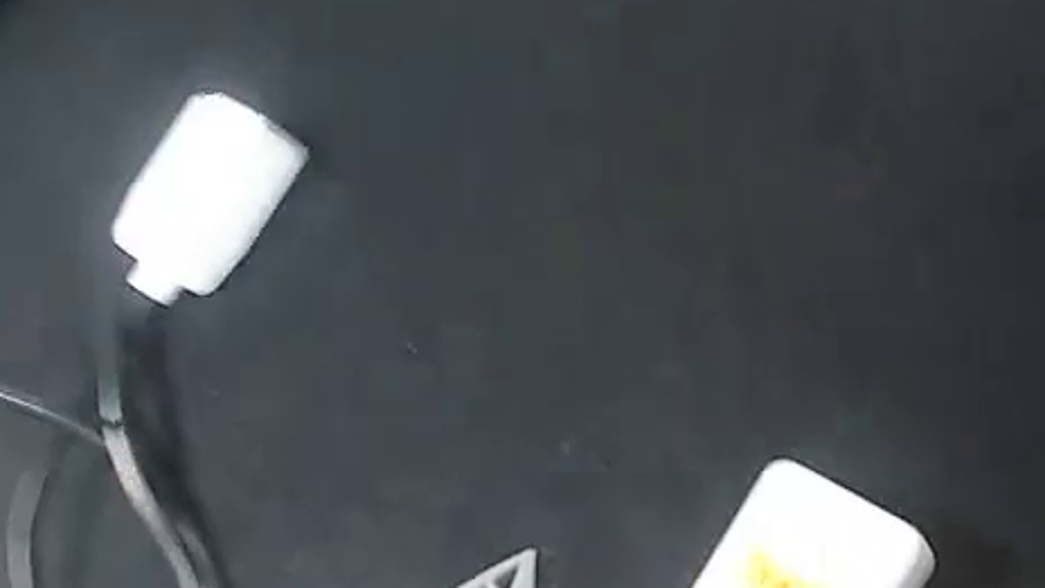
Side to side, the width of the white plug at 221,170 is about 35 mm.
The physical length of the white plug at 221,170 comes to roughly 56 mm.
The white plug at 221,170 appears at a camera distance of 262 mm.
